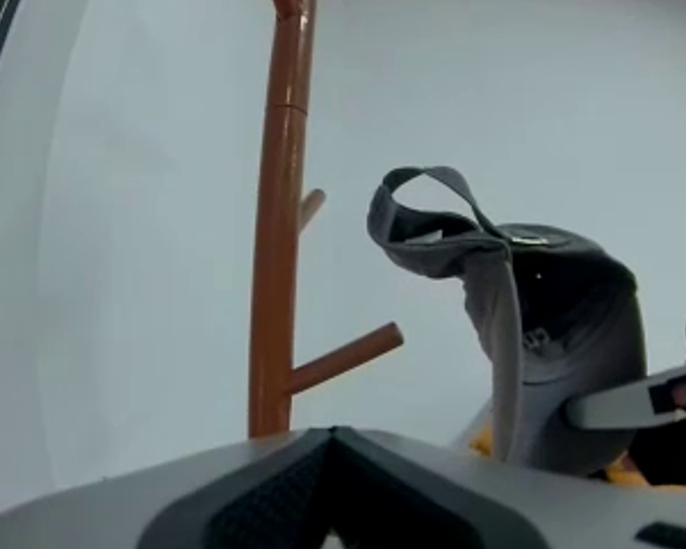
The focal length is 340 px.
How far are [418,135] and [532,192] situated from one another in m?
0.465

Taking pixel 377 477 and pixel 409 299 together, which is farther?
pixel 409 299

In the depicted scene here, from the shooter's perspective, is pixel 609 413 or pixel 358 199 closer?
pixel 609 413

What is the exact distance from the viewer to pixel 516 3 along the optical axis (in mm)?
1112

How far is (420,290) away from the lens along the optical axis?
1.223 metres

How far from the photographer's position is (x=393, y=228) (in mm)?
279

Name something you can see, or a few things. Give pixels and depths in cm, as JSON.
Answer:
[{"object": "cap", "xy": [564, 333], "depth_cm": 24.9}, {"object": "coat rack", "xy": [283, 142], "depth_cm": 22.0}]

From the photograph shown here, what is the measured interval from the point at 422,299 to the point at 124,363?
98.3 cm

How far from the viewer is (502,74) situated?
1.141 metres

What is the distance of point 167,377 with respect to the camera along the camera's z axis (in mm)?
568

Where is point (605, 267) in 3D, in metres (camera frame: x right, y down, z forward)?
(0.196, -0.004, 0.224)

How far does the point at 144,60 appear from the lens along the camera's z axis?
0.434 m

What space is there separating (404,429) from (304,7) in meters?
1.327

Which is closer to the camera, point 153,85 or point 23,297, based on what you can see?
point 23,297

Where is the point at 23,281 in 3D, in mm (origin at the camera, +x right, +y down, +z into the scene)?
(-379, 10, 317)

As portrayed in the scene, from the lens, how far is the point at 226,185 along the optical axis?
0.737 metres

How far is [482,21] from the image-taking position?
1140mm

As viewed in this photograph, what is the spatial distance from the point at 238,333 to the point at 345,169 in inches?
28.50
